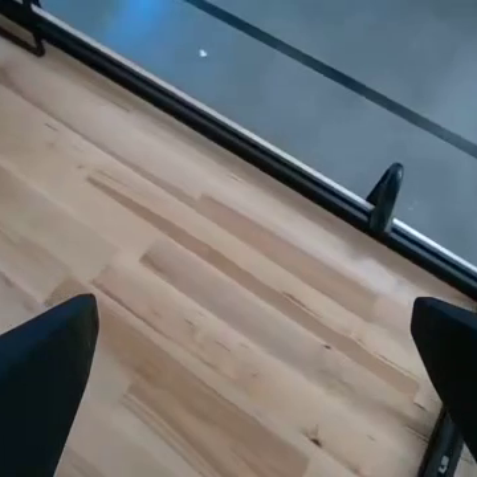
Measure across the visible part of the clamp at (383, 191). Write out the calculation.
Real size ≈ 8.4 cm
Edges: (374, 233), (390, 166)
Apparent size = √((390 - 374)² + (233 - 166)²) = 69 px
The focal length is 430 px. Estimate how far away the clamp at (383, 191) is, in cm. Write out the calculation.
Depth = focal length × real size / apparent size = 430 × 8.4 / 69 = 52.3 cm
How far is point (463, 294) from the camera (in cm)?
47.6
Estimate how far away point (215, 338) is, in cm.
42.2
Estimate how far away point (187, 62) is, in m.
1.86
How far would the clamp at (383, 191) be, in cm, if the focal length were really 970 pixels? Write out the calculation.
Depth = focal length × real size / apparent size = 970 × 8.4 / 69 = 118.1 cm
